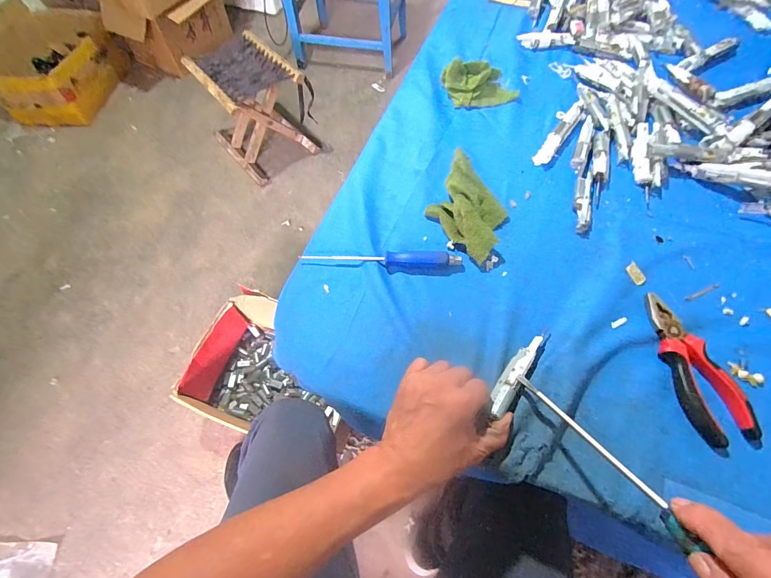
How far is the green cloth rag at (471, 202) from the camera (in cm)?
48.3
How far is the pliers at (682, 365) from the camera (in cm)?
38.7
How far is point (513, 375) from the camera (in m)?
0.38
